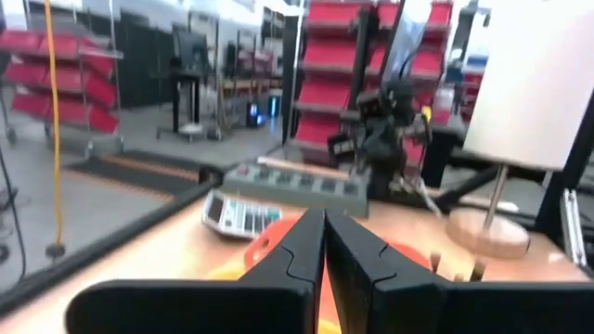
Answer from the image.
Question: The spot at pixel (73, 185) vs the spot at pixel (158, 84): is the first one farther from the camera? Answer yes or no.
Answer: No

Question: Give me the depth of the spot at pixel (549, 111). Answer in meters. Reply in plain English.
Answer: I'd say 0.48 m.

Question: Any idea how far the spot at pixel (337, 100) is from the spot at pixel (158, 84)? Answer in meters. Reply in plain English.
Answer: Just about 3.74 m.

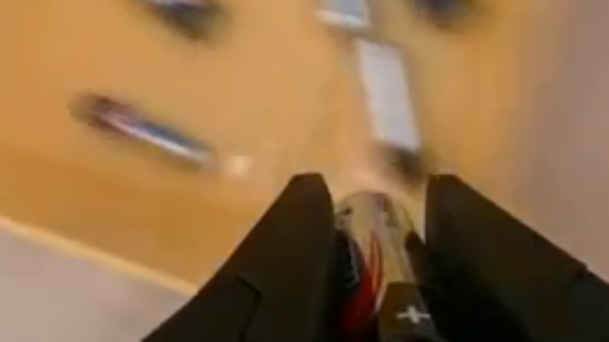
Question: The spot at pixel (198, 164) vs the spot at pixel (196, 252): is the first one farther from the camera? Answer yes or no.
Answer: Yes

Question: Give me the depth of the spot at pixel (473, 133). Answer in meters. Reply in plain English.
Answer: I'd say 0.22 m.

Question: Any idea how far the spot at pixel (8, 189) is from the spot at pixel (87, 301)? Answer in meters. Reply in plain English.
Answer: Just about 0.06 m.

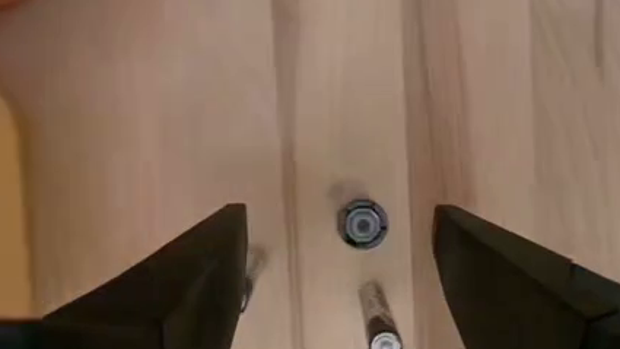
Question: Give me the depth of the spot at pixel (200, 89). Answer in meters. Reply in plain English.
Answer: I'd say 0.17 m.

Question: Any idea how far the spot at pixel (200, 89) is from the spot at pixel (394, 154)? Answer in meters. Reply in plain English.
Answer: Just about 0.08 m.

